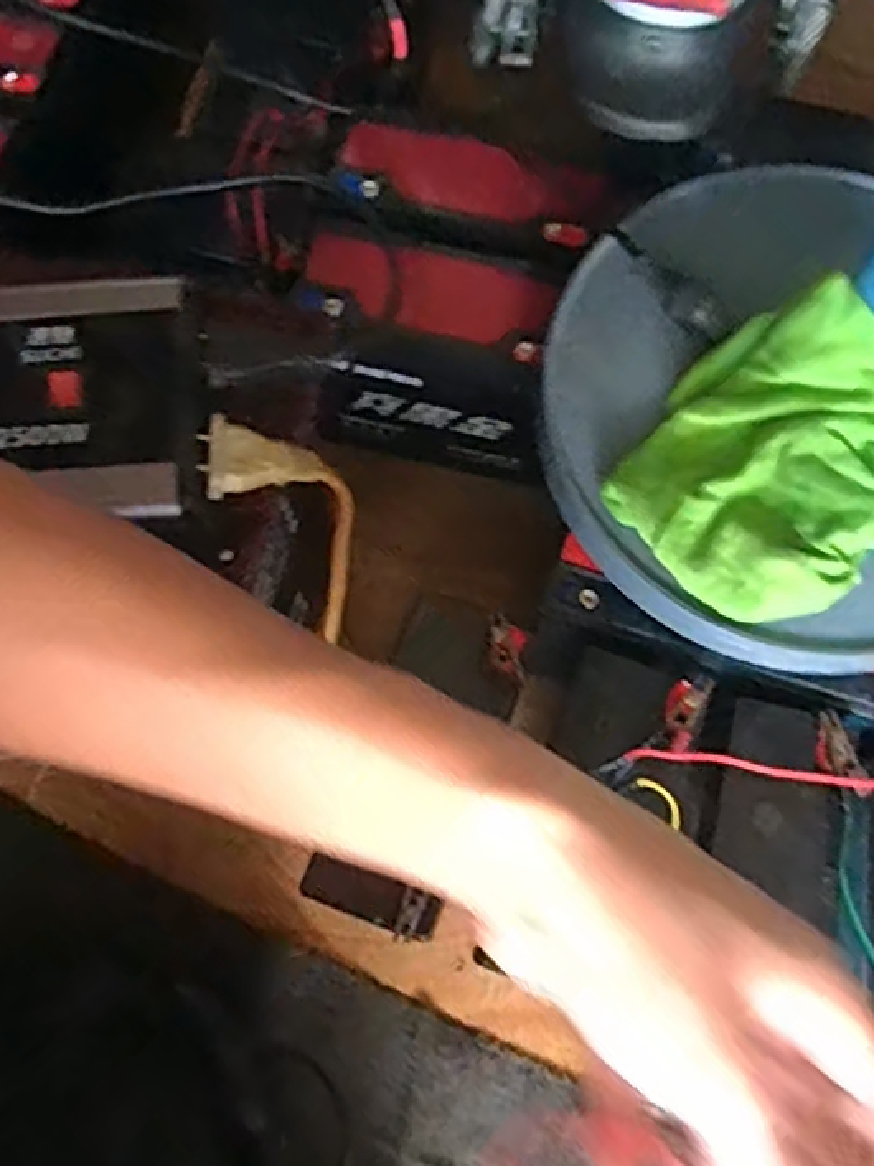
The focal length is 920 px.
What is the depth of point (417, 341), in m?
0.58
